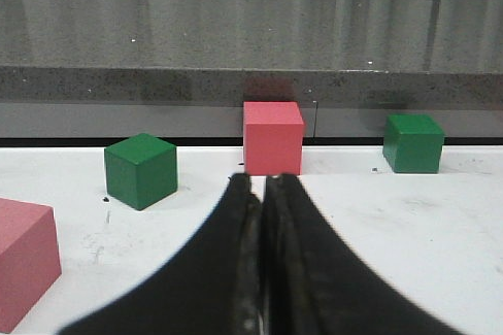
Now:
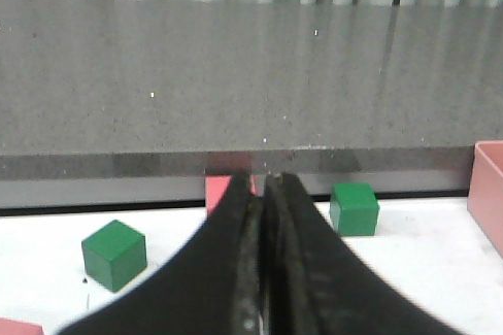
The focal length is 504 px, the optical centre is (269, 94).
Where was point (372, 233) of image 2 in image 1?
[436, 170]
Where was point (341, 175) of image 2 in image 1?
[396, 108]
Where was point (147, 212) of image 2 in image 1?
[178, 145]
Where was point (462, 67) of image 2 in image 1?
out of view
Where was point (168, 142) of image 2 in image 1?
[202, 63]
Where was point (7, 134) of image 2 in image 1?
[30, 53]
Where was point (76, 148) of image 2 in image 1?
[103, 64]
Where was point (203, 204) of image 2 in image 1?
[239, 140]
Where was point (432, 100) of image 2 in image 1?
[493, 44]
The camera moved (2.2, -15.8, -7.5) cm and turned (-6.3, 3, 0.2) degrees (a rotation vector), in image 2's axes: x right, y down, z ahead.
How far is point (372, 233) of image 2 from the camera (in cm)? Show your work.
Match in image 1: (436, 170)
Lens distortion: small
Without the rotation = (436, 170) rotated by (6.3, -3, -0.2) degrees = (406, 113)
Shift in y = 113 - 233 = -120 px
Pixels from centre = 113 - 94 = 19 px
Depth = (focal length * move down - pixels from centre * move ahead) / shift = (504 * (-15.8) - 19 * (-7.5)) / (-120) = (-7963.2 - (-142.5)) / (-120) = -7820.7 / (-120) = 65.2 cm
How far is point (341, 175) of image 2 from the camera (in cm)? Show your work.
Match in image 1: (396, 108)
Lens distortion: small
Without the rotation = (396, 108) rotated by (6.3, -3, -0.2) degrees = (369, 52)
Shift in y = 52 - 175 = -123 px
Pixels from centre = 52 - 94 = -42 px
Depth = (focal length * move down - pixels from centre * move ahead) / shift = (504 * (-15.8) - (-42) * (-7.5)) / (-123) = (-7963.2 - 315) / (-123) = -8278.2 / (-123) = 67.3 cm
